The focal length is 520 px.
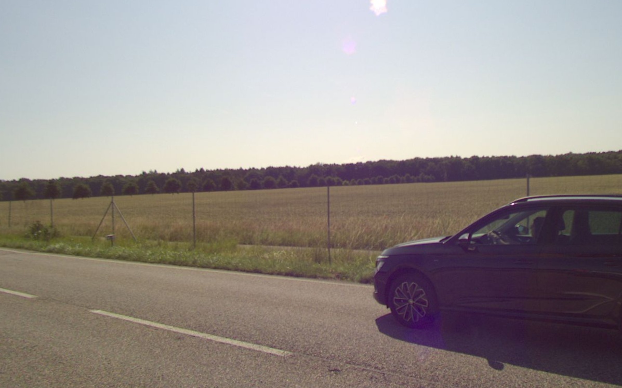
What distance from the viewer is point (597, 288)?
187 inches

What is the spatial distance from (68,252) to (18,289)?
1008 centimetres

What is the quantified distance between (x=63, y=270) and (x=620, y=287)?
590 inches

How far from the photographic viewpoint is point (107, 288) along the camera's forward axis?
11554 mm

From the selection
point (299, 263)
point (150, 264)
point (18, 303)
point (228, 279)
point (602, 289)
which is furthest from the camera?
point (150, 264)

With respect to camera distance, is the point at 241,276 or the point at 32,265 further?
the point at 32,265

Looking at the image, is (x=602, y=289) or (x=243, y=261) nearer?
(x=602, y=289)

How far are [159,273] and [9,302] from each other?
3.95 m

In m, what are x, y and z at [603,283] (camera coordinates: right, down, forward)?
(2.76, 0.83, 4.68)

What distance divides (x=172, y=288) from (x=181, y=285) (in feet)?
1.55

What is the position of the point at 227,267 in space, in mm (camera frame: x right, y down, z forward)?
(-2009, 1734, 12912)

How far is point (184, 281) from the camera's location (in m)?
12.0

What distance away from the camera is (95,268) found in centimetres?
1590

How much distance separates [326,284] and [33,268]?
1063 centimetres

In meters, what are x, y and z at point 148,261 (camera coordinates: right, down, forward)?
(-4.56, 1.87, 15.20)

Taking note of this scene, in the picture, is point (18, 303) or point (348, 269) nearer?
point (18, 303)

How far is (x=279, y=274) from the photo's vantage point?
37.3 ft

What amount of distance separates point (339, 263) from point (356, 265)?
65cm

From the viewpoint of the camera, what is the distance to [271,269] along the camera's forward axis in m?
11.8

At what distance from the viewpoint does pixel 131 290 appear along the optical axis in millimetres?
11189

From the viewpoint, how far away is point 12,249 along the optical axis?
23303mm

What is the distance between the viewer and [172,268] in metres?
13.8

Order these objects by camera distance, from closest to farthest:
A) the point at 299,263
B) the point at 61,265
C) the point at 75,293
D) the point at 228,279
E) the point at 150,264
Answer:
the point at 75,293, the point at 228,279, the point at 299,263, the point at 150,264, the point at 61,265
